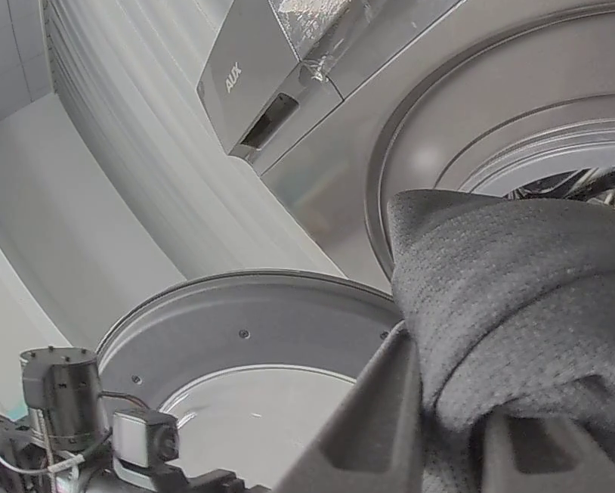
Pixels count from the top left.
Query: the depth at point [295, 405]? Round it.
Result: Roughly 16 in.
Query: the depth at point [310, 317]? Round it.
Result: Roughly 15 in.
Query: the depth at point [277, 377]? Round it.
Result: Roughly 16 in.
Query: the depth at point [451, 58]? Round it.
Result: Roughly 7 in.
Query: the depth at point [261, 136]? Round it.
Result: Roughly 15 in.
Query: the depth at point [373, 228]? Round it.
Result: Roughly 14 in.
